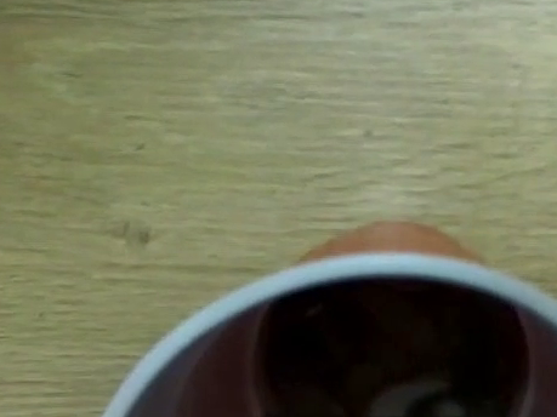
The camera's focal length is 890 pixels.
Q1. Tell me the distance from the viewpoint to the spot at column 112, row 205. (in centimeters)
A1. Looks like 25.8cm.

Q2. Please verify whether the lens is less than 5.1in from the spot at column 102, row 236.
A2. No.

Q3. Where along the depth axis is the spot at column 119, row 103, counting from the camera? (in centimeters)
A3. Maybe 25.3cm.

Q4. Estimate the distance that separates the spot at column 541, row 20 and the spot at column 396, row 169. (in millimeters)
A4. 56mm

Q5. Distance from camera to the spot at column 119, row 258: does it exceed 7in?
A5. Yes.

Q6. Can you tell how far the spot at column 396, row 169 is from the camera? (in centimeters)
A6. The depth is 24.6cm.

